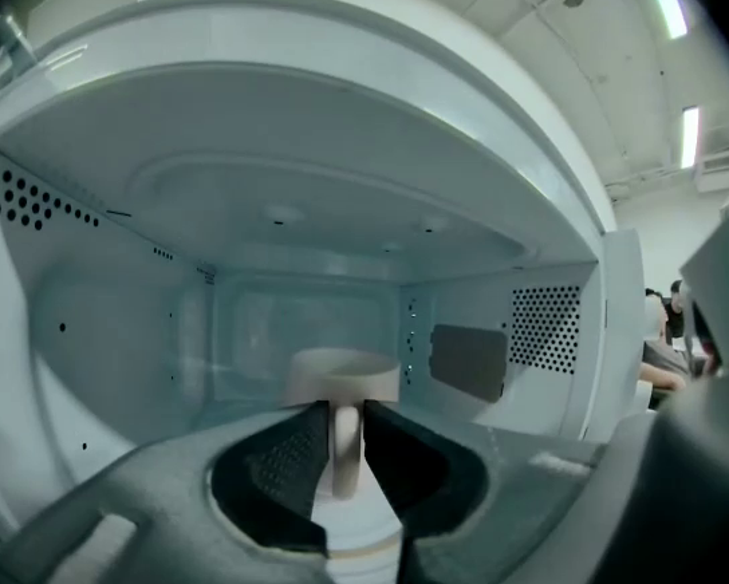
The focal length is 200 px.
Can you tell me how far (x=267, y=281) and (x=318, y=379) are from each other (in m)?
0.20

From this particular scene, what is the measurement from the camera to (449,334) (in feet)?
0.74

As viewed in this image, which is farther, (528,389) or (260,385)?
(260,385)

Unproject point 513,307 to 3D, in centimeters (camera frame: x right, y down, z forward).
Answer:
(13.2, 1.2, 15.7)

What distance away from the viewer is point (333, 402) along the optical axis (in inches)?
4.15

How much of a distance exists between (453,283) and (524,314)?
0.303 feet

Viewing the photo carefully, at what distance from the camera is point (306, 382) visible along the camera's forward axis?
112 mm

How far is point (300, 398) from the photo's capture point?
111 mm

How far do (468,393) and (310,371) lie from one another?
17.4 centimetres

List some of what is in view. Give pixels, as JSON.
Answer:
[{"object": "cup", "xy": [343, 370]}]

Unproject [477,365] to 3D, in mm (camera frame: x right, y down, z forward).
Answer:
(116, 73, 185)

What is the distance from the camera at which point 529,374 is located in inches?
5.26

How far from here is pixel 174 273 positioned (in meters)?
0.16

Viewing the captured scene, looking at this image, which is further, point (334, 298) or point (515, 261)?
point (334, 298)

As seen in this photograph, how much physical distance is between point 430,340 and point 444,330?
0.03 m

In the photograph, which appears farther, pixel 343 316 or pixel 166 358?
pixel 343 316

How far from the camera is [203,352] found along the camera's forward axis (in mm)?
204

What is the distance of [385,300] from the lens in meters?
0.32
